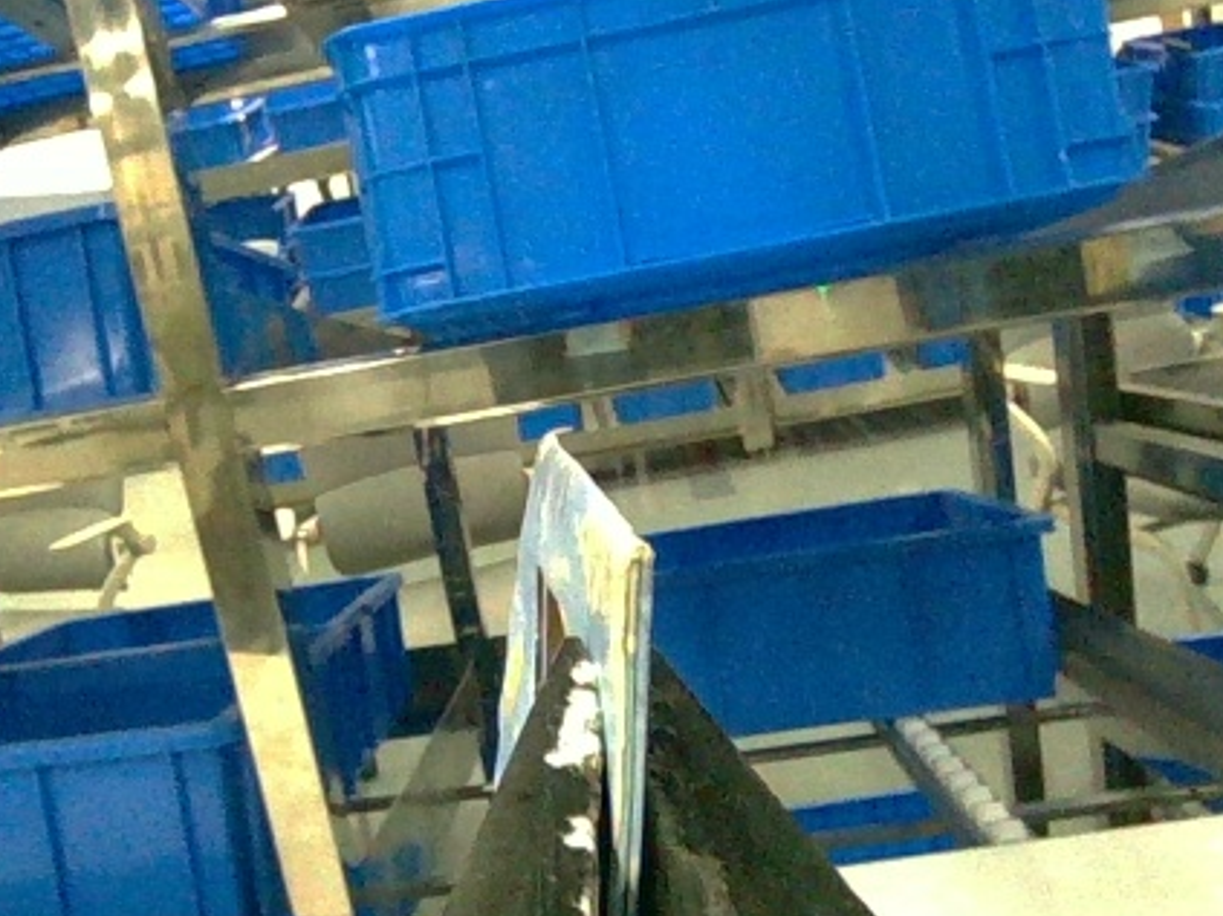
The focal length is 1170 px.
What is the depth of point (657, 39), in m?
0.597
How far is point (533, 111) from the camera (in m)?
0.601
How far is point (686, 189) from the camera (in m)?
0.600
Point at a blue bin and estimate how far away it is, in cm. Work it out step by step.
Position in the image: (631, 91)
Endpoints: (366, 201), (1102, 46)
Size in the image = √((1102 - 366)² + (201 - 46)²) = 752 px
Physical size ≈ 37.9 cm
Distance from the camera = focal length · physical size / size in the image = 1170 · 37.9 / 752 = 59.0 cm
